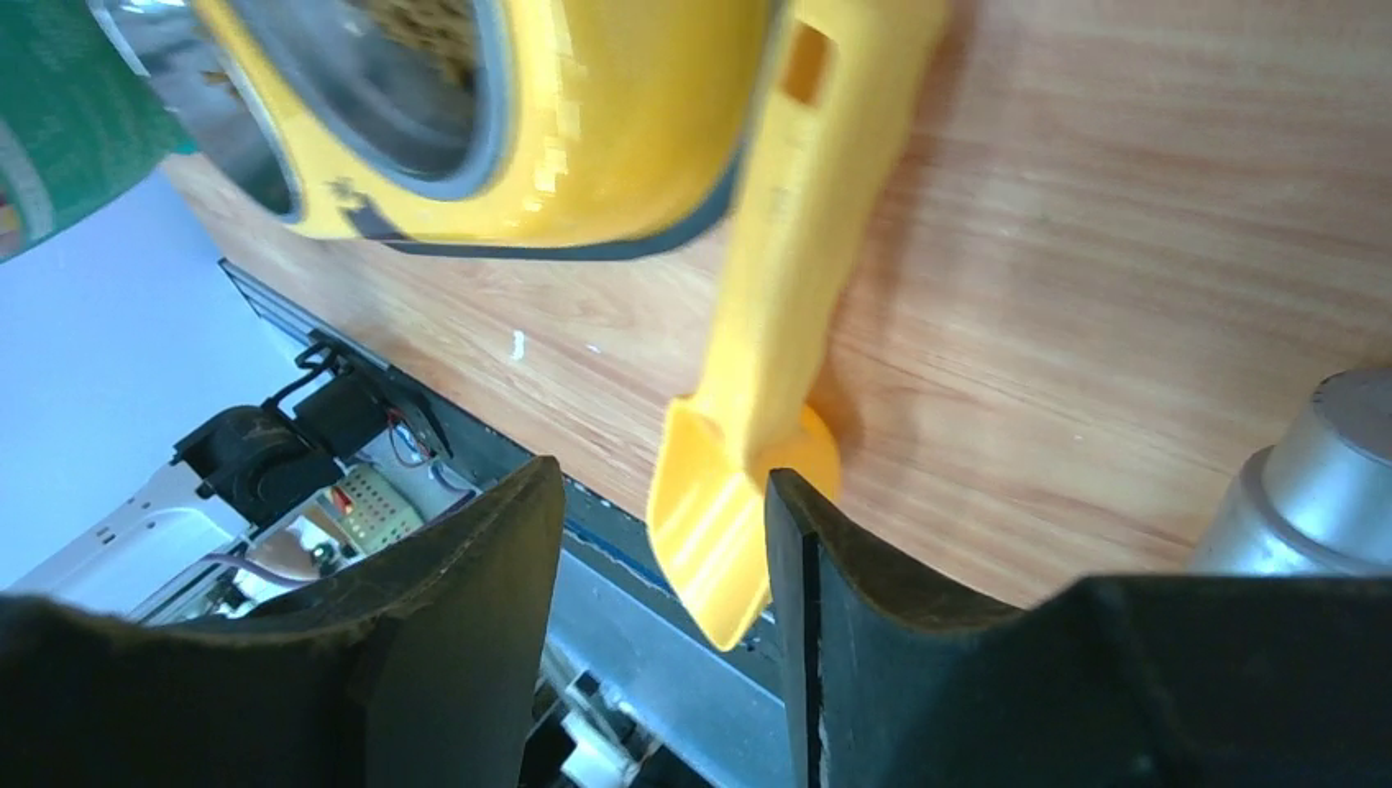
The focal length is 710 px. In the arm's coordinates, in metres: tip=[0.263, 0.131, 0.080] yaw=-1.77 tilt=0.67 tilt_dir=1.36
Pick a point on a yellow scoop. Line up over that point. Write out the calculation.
Yellow scoop: at (857, 45)
Going straight down, the gripper lands at: (748, 384)
Error right in the image: about 0.006 m
Error up in the image: about 0.075 m
Image right, in the arm's axes = (cos(yaw), sin(yaw)) = (cos(-1.77), sin(-1.77)) = (-0.198, -0.980)
Image up, in the arm's axes = (-sin(yaw), cos(yaw)) = (0.980, -0.198)
Move = error right * image right + error up * image up = 0.006 * (-0.198, -0.980) + 0.075 * (0.980, -0.198) = (0.072, -0.021) m
Goal = tip + move = (0.263, 0.131) + (0.072, -0.021) = (0.335, 0.110) m
Length of the move = sqrt(0.072^2 + (-0.021)^2) = 0.075 m
Already lined up (within 0.02 m)? 0.075 >= 0.02, so no
